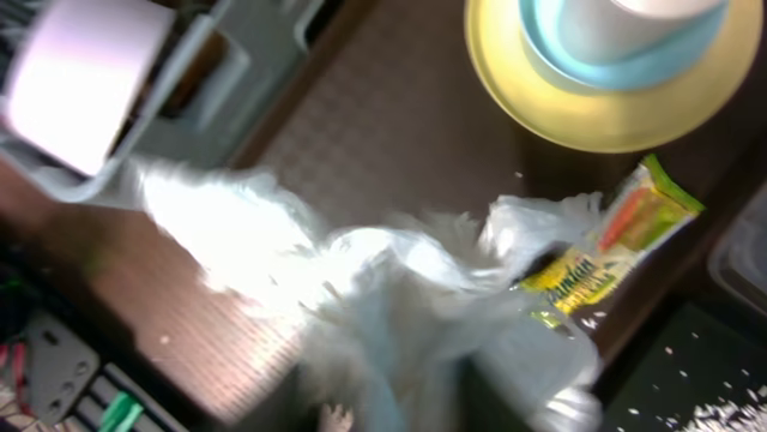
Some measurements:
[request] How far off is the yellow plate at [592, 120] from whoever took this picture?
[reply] Roughly 27.1 cm.
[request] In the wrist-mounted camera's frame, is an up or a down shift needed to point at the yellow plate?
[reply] The gripper should go up.
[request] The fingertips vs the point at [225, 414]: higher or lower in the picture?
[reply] The fingertips are higher in the picture.
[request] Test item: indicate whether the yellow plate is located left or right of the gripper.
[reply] Going by the photo, right.
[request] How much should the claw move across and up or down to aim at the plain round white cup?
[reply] 12.3 cm right and 7.6 cm up in the gripper's frame.
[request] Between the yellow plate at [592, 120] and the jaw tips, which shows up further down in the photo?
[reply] In the photo, the jaw tips appear further down.
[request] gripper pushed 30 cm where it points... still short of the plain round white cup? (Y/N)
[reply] N
